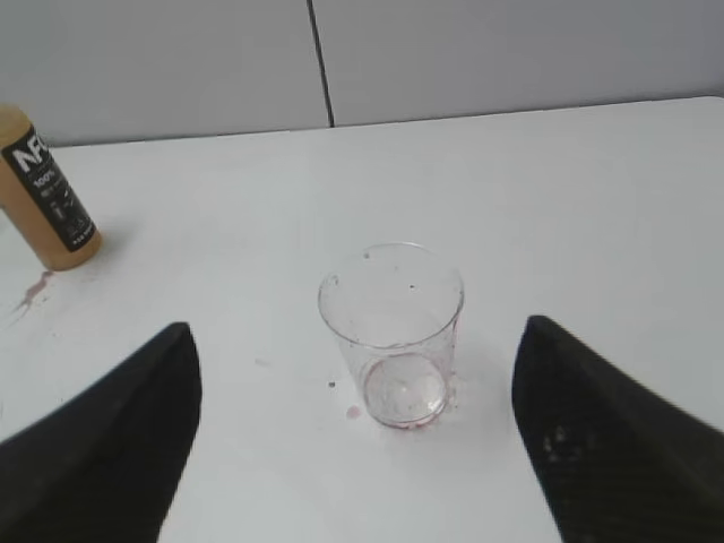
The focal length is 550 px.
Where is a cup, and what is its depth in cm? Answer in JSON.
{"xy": [391, 334], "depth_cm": 36.2}
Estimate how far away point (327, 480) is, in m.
0.303
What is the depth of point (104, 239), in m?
0.472
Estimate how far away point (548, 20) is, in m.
0.483
